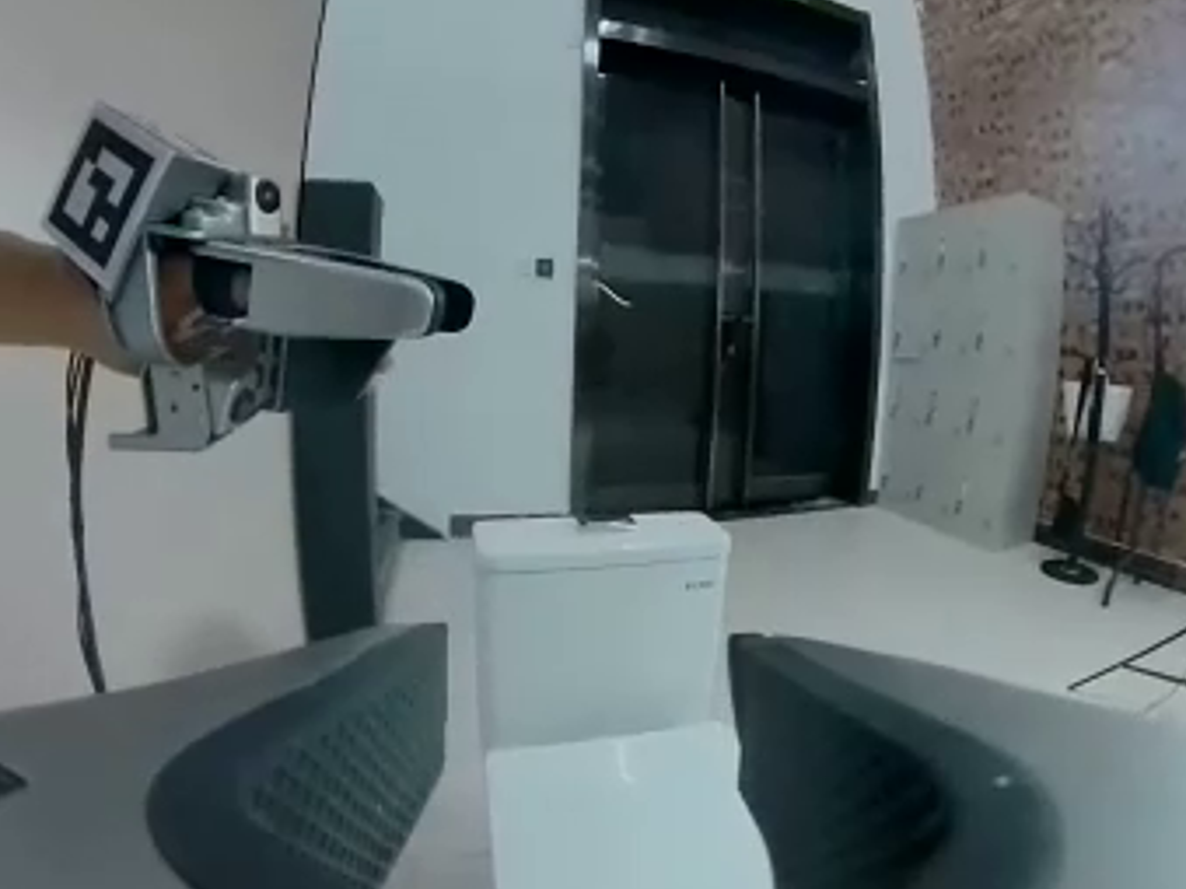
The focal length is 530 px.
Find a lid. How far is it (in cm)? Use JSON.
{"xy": [533, 544], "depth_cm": 67.8}
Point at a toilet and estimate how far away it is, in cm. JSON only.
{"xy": [582, 617], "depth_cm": 67.1}
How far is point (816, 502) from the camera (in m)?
3.183
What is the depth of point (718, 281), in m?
2.933
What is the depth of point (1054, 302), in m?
2.248
